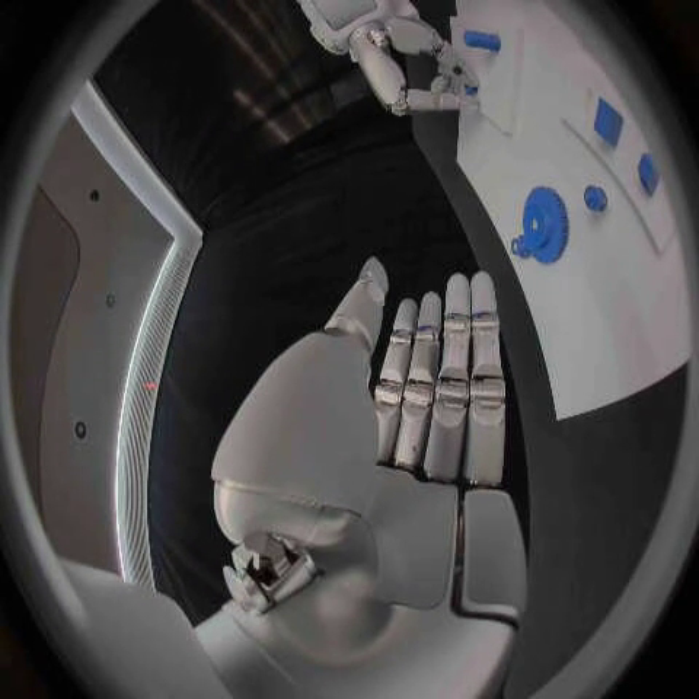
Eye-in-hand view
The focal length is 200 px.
The vector from the surface at x=261, y=163 to the surface at x=321, y=150 has a length of 53 cm.
Checking the surface at x=204, y=214 against the surface at x=283, y=147, the farther from the camera turns out to be the surface at x=204, y=214.
The surface at x=261, y=163 is more remote from the camera than the surface at x=484, y=230 by 97 cm.
